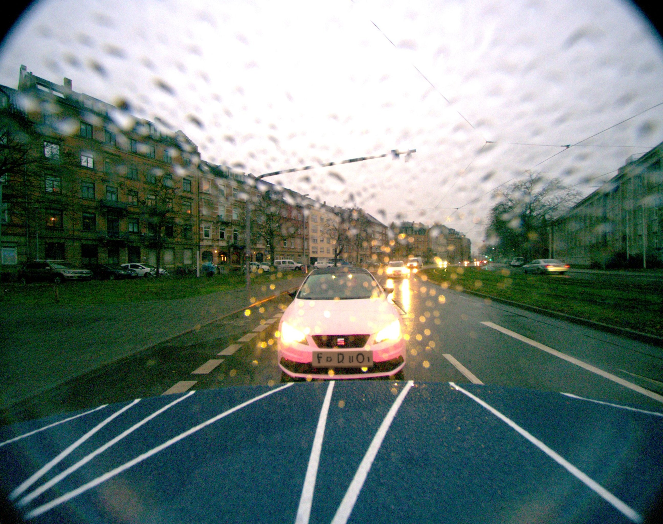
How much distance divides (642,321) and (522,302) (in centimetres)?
266

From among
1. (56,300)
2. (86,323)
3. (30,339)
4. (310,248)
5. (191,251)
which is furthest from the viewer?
(310,248)

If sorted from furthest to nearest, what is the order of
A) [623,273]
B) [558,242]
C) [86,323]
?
[558,242] → [623,273] → [86,323]

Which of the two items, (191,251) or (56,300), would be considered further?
(191,251)

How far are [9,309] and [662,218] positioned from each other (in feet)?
151

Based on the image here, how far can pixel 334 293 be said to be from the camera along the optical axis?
5.79 m

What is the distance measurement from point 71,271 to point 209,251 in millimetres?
23514

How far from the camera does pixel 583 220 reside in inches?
1814

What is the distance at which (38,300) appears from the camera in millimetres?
9605

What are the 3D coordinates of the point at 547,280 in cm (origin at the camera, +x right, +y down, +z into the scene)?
(1491, 110, 1617)

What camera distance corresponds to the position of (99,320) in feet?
21.7

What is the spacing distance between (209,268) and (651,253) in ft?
136

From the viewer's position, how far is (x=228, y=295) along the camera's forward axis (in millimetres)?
11647

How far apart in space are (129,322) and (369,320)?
7036 mm

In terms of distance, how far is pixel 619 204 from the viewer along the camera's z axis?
3134 cm

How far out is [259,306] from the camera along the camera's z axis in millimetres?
9624

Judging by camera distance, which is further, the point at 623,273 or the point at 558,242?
the point at 558,242

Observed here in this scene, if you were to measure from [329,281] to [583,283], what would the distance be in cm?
1736

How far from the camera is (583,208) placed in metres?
44.7

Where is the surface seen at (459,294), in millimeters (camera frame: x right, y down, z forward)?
(5915, 1376, 10839)

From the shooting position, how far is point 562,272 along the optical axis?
2088 cm

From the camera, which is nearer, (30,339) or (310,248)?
(30,339)

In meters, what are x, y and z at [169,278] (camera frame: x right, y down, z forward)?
(-14.04, 1.20, 20.03)
